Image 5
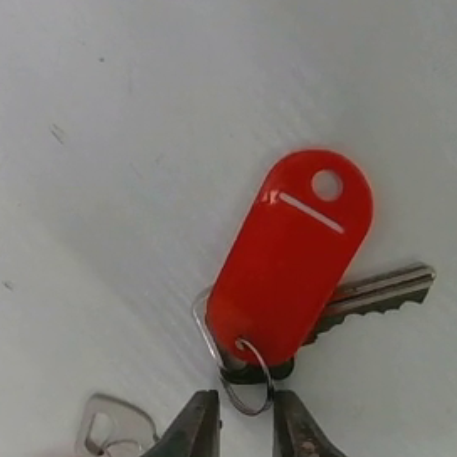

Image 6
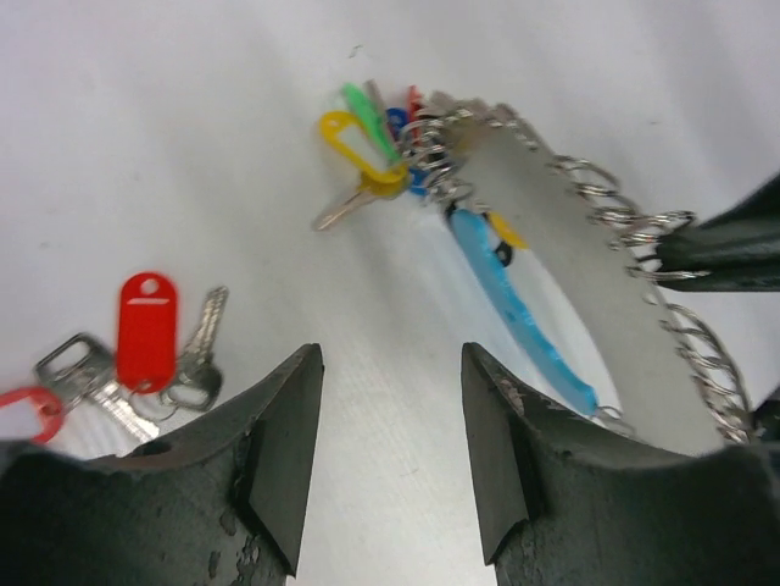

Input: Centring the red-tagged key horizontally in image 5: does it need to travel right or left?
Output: left
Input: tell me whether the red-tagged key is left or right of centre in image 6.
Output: left
